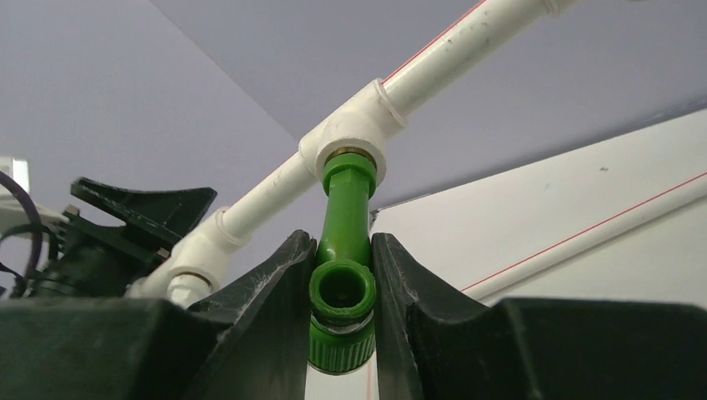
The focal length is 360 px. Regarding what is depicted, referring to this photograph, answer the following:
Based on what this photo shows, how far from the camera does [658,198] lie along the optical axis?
0.44 metres

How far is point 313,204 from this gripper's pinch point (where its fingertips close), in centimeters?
75.6

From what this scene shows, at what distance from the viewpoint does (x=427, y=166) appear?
785mm

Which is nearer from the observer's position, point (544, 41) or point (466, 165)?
point (544, 41)

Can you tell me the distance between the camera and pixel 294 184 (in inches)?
9.05

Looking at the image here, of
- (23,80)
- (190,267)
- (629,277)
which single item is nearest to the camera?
(190,267)

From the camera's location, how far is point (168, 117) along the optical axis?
70.9 cm

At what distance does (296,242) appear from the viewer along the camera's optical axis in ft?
0.42

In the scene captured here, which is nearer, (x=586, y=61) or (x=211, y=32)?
(x=586, y=61)

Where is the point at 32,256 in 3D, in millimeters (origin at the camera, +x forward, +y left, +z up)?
(279, 249, -45)

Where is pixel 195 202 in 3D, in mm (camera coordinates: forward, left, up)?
(354, 153, -4)

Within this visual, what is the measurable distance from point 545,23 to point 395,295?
0.55 meters

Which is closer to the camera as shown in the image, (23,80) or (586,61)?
(586,61)

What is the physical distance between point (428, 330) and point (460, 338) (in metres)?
0.02

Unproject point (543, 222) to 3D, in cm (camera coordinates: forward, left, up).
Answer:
(55.3, -29.8, -3.8)

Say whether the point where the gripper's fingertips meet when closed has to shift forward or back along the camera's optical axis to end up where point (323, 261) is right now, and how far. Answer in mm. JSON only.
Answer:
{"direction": "back", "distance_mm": 20}

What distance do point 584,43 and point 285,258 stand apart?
1.862 feet

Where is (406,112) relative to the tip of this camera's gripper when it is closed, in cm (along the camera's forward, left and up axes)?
(5.0, -3.3, 6.6)

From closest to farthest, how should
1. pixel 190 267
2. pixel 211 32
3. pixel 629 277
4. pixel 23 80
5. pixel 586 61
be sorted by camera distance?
pixel 190 267
pixel 629 277
pixel 586 61
pixel 23 80
pixel 211 32

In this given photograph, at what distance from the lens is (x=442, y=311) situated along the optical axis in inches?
2.80

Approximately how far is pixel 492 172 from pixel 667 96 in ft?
0.95

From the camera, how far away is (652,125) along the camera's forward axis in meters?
0.53

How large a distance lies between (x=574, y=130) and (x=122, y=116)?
2.599 ft

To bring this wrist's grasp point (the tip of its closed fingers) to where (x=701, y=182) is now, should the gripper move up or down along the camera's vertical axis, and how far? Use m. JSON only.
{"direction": "up", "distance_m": 0.037}

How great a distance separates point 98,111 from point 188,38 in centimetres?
26.6

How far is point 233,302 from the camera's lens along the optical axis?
0.08m

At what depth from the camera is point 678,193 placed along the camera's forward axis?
427 millimetres
